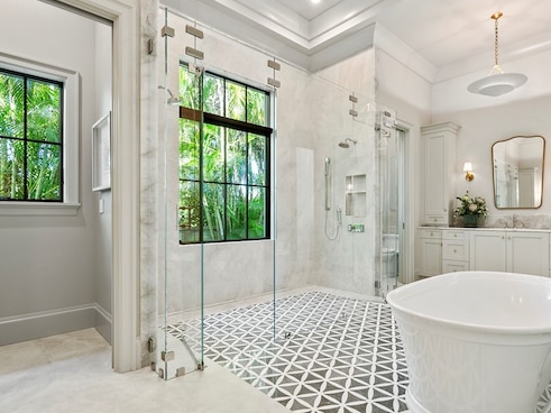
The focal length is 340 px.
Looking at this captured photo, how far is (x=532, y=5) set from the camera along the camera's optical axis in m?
3.77

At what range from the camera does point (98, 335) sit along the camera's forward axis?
2946 millimetres

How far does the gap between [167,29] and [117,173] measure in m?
1.01

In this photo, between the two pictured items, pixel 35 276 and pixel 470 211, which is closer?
pixel 35 276

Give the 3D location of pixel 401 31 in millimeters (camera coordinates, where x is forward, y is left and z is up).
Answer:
(4443, -1673, 2307)

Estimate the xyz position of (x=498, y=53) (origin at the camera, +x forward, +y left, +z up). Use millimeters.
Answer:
(4731, -3223, 2205)

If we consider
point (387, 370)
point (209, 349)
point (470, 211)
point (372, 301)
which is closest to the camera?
point (387, 370)

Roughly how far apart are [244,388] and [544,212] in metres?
4.63

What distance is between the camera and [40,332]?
2.89 m

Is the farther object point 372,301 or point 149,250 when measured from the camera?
point 372,301

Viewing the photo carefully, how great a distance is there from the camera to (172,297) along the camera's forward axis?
8.42 feet

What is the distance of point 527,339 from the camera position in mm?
1369

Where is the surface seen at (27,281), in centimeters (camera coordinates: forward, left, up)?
(287, 200, -61)

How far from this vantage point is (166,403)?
1869 millimetres

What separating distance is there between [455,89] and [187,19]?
412 centimetres

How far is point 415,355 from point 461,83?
4959 mm

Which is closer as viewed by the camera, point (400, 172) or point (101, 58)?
point (101, 58)

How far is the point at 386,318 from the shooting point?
3.33m

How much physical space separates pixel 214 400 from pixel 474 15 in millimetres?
4867

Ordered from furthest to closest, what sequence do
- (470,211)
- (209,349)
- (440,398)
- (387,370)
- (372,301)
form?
(470,211) → (372,301) → (209,349) → (387,370) → (440,398)

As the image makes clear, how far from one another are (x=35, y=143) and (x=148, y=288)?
1753mm

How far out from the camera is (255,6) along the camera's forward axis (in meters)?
4.18

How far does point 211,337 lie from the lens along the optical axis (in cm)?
291
